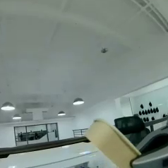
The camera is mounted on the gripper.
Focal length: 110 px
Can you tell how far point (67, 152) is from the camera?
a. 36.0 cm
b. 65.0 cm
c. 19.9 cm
a
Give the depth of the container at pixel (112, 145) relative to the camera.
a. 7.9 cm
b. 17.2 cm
b
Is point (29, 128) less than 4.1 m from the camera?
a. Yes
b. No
b
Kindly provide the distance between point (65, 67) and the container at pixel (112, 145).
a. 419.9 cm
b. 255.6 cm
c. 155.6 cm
a
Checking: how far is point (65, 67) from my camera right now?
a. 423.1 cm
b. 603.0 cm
a
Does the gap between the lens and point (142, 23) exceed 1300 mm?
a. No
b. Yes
b
